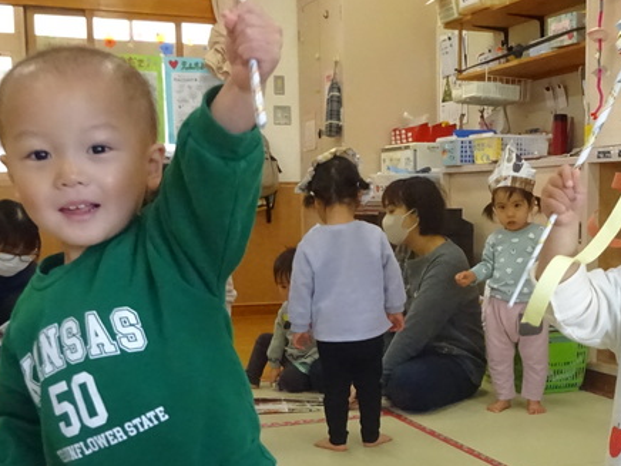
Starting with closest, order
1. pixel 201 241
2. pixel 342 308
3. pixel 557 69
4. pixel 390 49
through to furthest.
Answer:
1. pixel 201 241
2. pixel 342 308
3. pixel 557 69
4. pixel 390 49

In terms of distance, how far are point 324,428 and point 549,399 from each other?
991 millimetres

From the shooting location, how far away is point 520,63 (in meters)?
4.82

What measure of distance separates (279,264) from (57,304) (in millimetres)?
3398

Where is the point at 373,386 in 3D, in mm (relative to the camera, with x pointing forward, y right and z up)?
(3121, 203, -494)

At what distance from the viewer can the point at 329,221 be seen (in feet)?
10.6

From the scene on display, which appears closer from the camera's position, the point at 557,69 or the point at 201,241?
the point at 201,241

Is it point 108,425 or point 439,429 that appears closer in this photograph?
point 108,425

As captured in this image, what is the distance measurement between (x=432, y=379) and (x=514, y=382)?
47cm

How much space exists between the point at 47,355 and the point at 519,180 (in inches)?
116

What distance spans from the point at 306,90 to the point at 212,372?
6.14 m

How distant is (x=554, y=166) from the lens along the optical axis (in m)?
4.26

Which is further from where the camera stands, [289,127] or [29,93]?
[289,127]

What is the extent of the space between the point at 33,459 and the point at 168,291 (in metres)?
0.32

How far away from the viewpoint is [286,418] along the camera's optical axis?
3600 mm

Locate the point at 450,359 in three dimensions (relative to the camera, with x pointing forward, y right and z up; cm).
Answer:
(377, 55, -49)

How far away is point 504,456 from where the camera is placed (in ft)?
9.57

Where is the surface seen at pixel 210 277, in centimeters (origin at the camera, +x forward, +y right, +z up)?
(110, -11, -5)

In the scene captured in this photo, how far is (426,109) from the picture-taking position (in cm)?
656

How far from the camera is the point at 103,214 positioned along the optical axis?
1.09 m

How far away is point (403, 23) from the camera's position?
6.53 metres

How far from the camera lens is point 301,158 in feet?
24.4

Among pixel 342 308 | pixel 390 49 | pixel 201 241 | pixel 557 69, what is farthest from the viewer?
pixel 390 49
